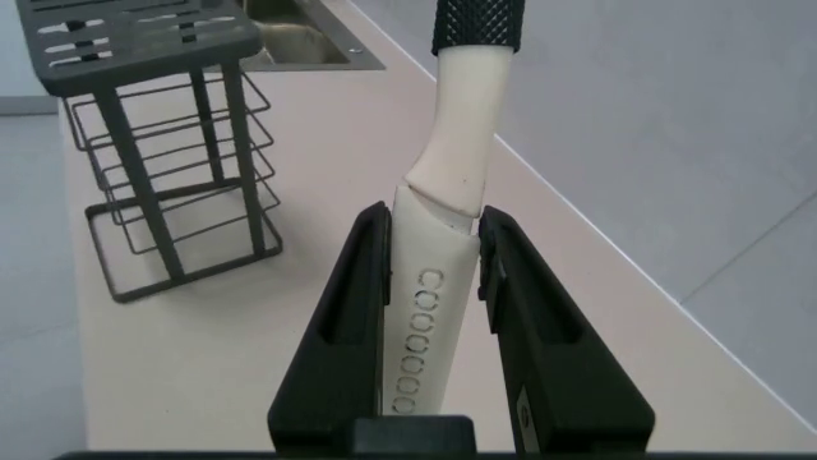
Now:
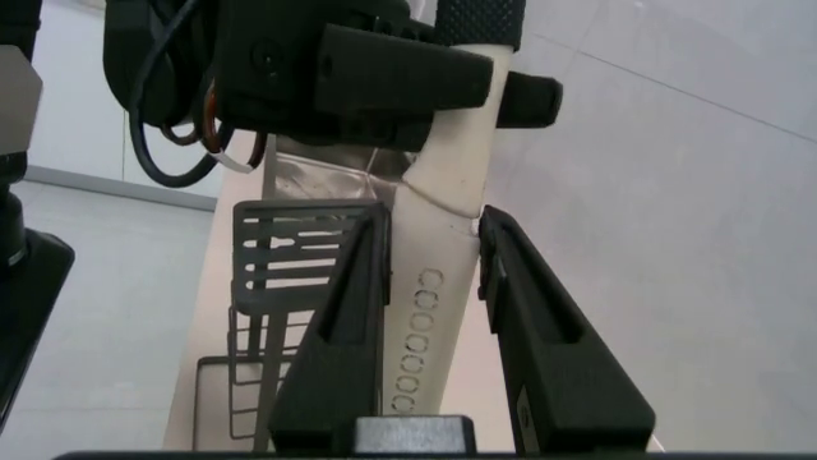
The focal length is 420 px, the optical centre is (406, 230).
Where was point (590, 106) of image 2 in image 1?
out of view
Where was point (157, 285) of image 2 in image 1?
[58, 203]
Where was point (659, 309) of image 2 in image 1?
[540, 66]
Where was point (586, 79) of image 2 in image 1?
out of view
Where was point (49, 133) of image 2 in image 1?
out of view
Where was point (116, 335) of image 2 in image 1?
[35, 261]
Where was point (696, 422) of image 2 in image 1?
[579, 155]
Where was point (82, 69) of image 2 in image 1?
out of view
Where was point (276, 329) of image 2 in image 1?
[113, 114]
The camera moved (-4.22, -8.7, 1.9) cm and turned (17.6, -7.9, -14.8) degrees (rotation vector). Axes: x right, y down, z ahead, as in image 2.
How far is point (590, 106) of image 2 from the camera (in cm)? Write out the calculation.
In image 1: out of view, so can't triangulate
Depth by eye ~ 70.0 cm
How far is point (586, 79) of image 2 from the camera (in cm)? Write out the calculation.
In image 1: out of view, so can't triangulate
Depth by eye ~ 71.7 cm
